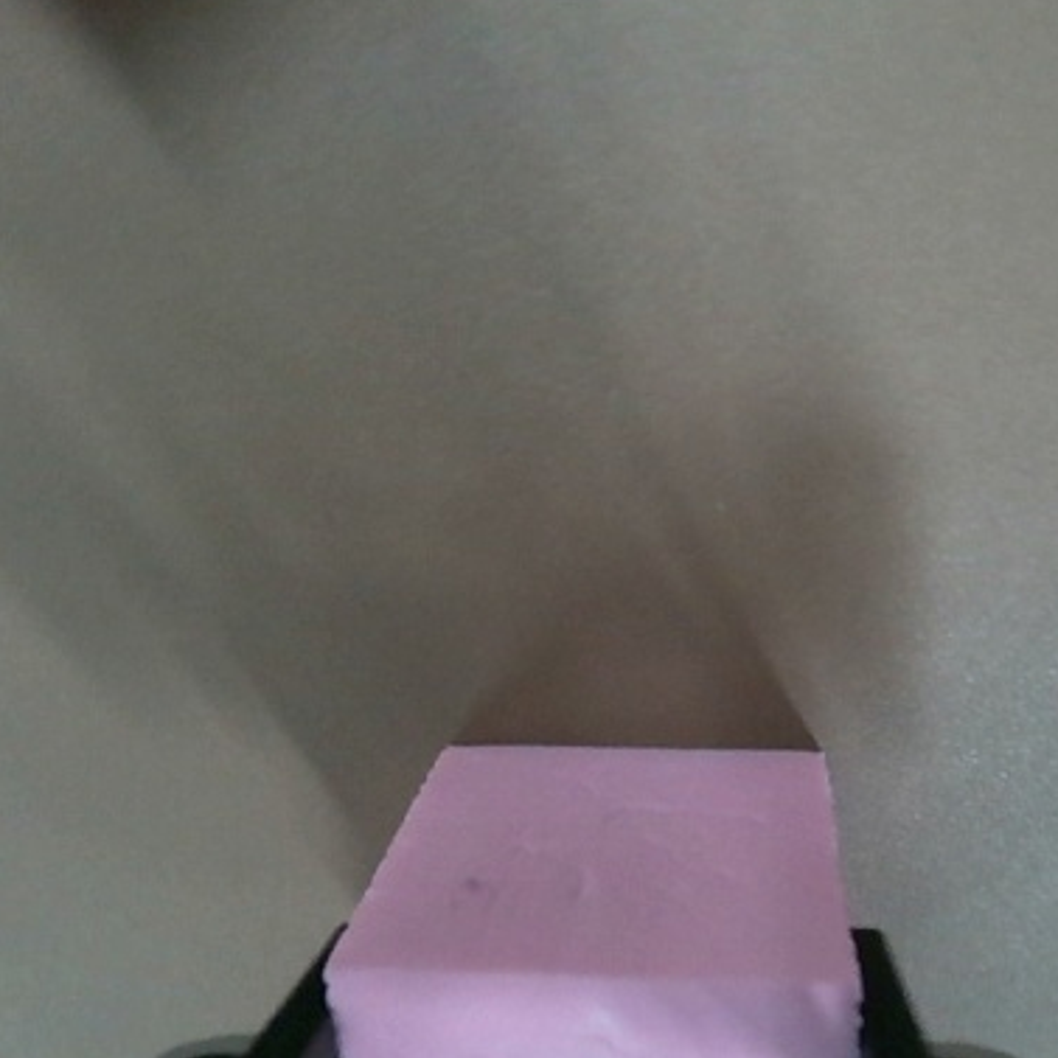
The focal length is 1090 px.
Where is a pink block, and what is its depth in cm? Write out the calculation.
Pixel: (590, 978)
Opposite edges: (332, 1006), (857, 1006)
Apparent size = 857 - 332 = 525 px
Real size ≈ 6.0 cm
Depth = focal length × real size / apparent size = 1090 × 6.0 / 525 = 12.5 cm
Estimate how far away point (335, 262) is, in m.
0.16
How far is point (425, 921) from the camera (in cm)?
13.0
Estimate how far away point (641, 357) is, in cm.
15.9
